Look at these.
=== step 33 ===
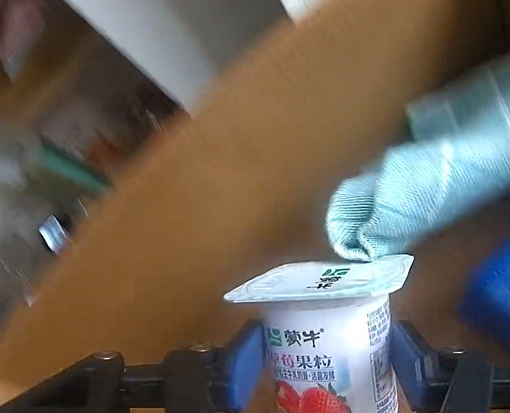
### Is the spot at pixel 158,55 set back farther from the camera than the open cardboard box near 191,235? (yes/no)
yes

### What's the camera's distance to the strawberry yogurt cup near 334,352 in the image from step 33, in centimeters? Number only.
10.9

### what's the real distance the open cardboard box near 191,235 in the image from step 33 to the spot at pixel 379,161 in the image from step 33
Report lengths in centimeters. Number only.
11.4

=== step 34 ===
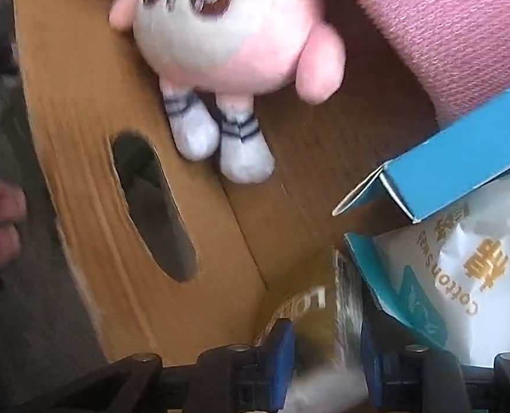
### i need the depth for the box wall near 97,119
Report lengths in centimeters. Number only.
17.8

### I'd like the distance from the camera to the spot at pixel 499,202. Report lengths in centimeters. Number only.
12.4

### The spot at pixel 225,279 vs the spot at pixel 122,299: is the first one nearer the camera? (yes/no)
no

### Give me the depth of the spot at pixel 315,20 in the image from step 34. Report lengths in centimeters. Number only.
15.5

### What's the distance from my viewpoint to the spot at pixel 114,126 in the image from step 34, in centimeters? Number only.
18.5

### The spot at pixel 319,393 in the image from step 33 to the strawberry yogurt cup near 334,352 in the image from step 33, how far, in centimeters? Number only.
1.3

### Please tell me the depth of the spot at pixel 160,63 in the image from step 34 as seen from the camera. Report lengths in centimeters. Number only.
17.5

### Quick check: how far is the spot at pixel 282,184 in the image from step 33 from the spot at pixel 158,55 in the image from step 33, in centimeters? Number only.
47.9

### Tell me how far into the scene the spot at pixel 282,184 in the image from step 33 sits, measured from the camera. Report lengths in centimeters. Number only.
22.0

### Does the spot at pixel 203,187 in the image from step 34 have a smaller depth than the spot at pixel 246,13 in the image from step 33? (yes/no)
yes

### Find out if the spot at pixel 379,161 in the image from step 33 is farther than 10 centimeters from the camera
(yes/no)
yes

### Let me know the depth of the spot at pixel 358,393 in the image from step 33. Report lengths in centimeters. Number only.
10.9

